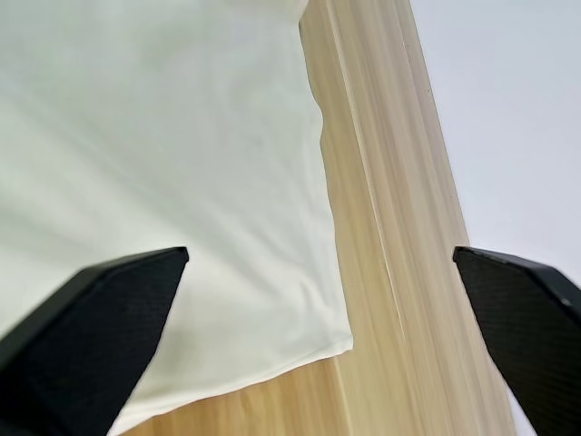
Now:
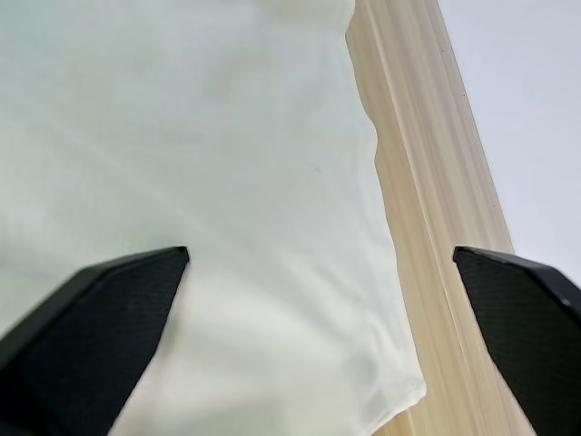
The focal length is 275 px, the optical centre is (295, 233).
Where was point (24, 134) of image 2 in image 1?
out of view
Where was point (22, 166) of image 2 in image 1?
out of view
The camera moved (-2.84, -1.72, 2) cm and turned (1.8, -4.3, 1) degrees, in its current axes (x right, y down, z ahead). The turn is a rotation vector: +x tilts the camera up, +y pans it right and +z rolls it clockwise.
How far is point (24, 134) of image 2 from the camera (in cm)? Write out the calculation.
Same point in image 1: out of view, so can't triangulate
Depth by eye: about 7.9 cm
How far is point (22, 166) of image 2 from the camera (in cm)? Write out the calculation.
Same point in image 1: out of view, so can't triangulate
Depth by eye: about 7.7 cm
